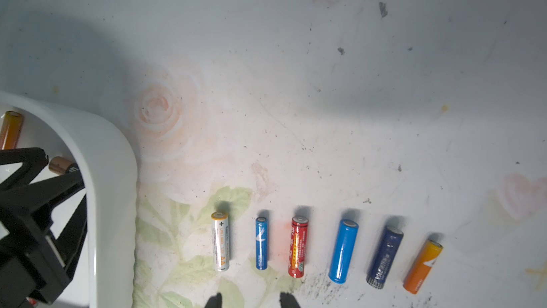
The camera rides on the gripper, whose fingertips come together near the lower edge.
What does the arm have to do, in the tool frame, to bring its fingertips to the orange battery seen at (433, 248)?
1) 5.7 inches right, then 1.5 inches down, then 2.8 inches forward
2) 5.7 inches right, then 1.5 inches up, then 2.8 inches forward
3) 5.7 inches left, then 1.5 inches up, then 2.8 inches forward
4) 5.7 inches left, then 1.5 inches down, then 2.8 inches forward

1)

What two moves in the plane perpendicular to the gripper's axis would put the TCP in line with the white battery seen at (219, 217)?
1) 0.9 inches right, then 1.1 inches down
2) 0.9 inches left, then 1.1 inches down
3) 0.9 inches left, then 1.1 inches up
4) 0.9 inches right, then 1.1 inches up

2)

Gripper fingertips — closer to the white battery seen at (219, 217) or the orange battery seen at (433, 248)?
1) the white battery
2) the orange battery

1)

